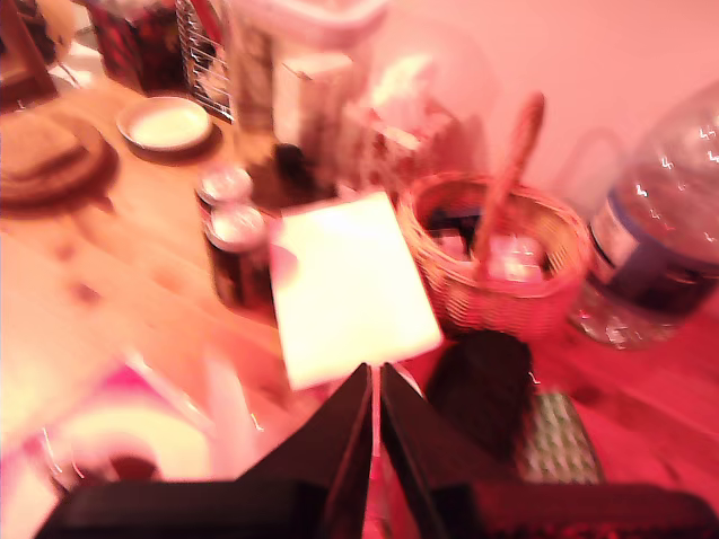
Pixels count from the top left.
| the surface at <154, 235> range from camera | 0.652 m |
| nearer to lens (the surface at <596, 192> / the white square slab seen at <348, 286>) | the white square slab seen at <348, 286> |
| closer: the surface at <393, 302> or the surface at <487, 171> | the surface at <393, 302> |
